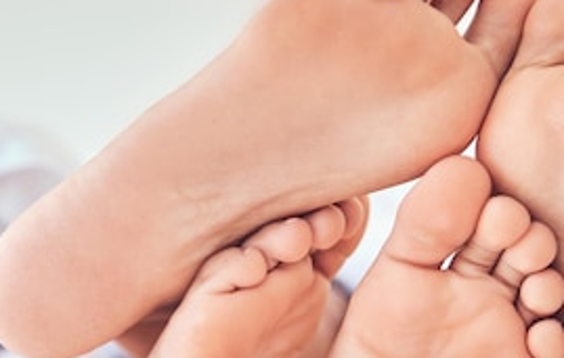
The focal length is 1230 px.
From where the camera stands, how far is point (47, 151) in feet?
3.59

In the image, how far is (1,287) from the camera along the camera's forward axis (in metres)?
0.61

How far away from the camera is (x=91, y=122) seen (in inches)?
67.0

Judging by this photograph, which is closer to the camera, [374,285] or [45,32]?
[374,285]

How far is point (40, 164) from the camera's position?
42.0 inches

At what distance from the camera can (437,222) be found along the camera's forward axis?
0.56 meters

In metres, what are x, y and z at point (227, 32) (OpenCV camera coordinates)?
(-0.08, -0.21, 1.79)

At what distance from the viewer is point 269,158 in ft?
2.00

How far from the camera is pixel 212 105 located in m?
0.61

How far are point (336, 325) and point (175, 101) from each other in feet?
1.05

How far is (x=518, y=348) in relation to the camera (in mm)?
571

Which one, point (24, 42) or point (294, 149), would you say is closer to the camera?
point (294, 149)

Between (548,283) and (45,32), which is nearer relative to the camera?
(548,283)

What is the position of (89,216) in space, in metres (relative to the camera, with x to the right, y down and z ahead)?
(-0.09, 0.02, 0.60)

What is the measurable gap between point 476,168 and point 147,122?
164 mm

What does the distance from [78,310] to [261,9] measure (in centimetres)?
18

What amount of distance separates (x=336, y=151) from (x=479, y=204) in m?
0.08

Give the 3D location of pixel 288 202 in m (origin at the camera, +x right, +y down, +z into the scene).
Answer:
(0.00, 0.01, 0.63)

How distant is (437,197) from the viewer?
1.85 ft

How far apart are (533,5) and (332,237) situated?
0.15m
